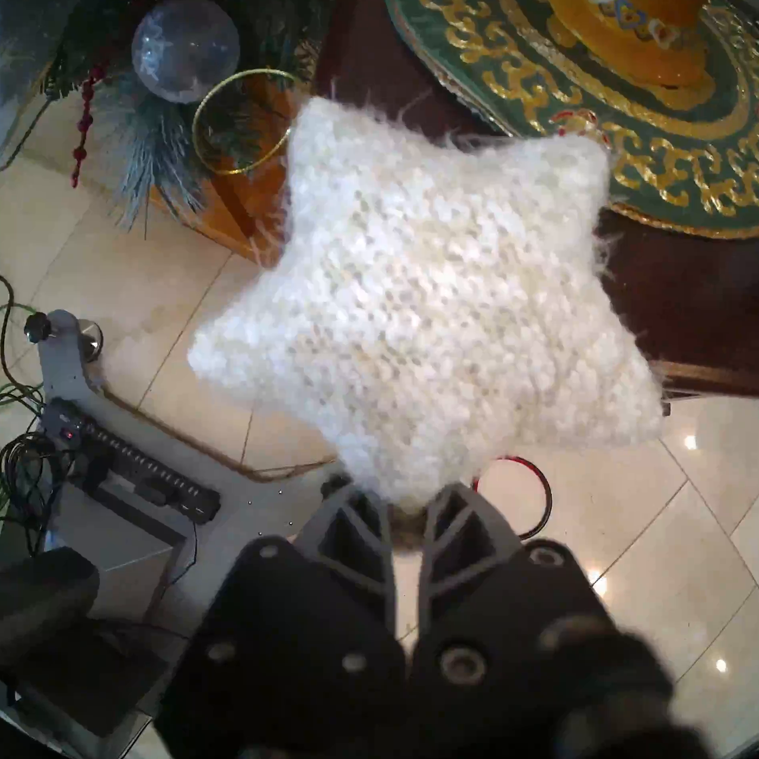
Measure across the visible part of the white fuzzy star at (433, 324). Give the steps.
True span ≈ 8.5 cm
Opposite edges: (406, 509), (460, 148)
Span in the image = √((460 − 406)² + (509 − 148)²) = 365 px
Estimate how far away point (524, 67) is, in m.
0.143
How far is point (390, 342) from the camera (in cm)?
7.8
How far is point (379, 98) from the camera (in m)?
0.138
